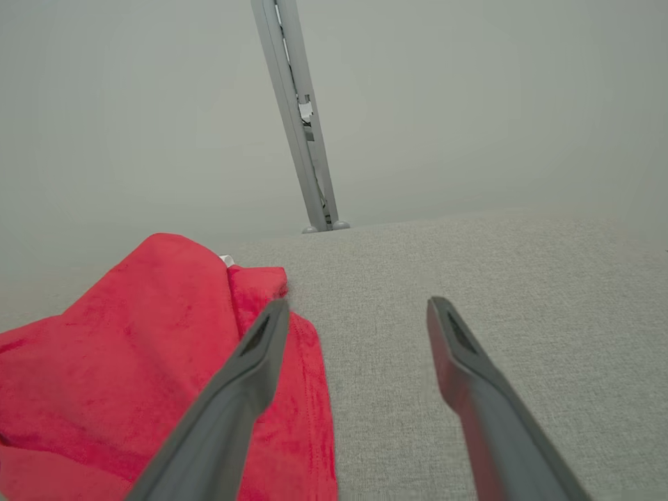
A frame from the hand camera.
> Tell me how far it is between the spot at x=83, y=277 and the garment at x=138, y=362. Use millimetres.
About 313 mm apart.
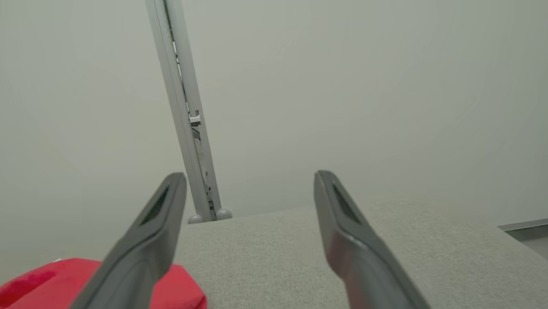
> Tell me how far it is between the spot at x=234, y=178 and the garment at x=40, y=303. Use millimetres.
About 573 mm apart.
